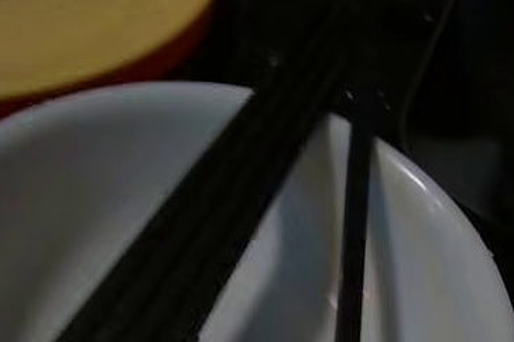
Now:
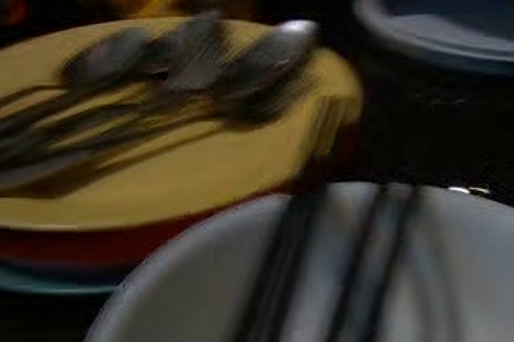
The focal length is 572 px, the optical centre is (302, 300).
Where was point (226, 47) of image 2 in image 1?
out of view
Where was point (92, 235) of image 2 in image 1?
out of view
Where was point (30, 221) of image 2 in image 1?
out of view
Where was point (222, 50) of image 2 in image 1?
out of view
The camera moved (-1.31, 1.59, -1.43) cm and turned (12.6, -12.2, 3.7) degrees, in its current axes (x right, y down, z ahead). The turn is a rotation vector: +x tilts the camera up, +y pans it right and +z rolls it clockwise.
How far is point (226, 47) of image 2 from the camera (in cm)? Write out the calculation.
Same point in image 1: out of view, so can't triangulate
Estimated depth: about 30.0 cm
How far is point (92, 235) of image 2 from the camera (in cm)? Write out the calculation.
Same point in image 1: out of view, so can't triangulate
Estimated depth: about 19.6 cm
